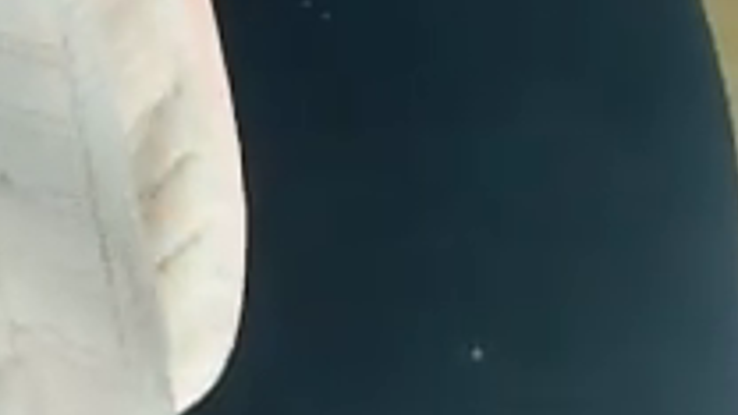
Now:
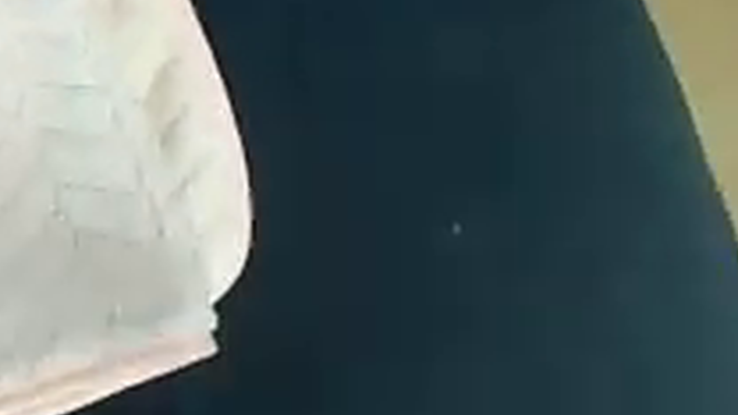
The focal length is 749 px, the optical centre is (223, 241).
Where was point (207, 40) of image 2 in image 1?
[225, 71]
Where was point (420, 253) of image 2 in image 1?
[431, 382]
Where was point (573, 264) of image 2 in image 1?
[593, 409]
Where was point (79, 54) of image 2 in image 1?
[54, 67]
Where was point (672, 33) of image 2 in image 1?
hidden
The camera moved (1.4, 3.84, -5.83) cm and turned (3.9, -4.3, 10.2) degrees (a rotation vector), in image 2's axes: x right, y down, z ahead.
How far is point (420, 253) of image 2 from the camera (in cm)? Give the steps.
Same point in image 1: (431, 382)
Lens distortion: too large to triangulate
Estimated depth ≈ 26.2 cm
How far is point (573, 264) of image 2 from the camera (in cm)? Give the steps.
Same point in image 1: (593, 409)
Lens distortion: too large to triangulate
Estimated depth ≈ 27.2 cm
